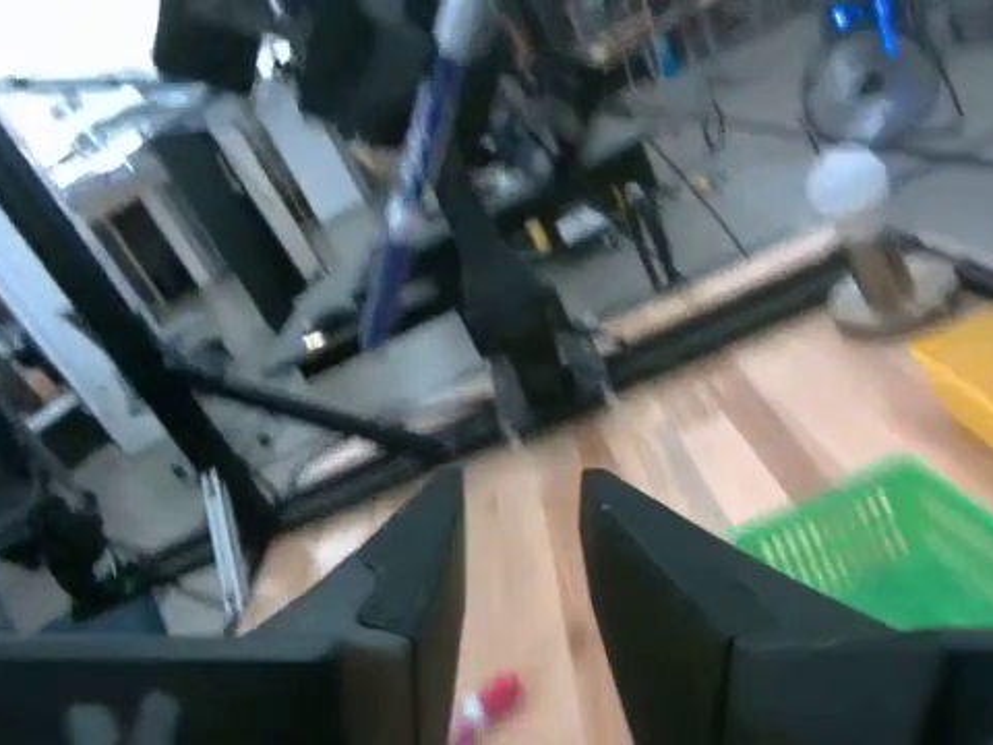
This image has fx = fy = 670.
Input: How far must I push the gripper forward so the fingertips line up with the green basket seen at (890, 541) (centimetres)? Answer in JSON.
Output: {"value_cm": 22.5}
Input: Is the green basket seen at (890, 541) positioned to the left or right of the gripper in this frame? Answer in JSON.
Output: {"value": "right"}
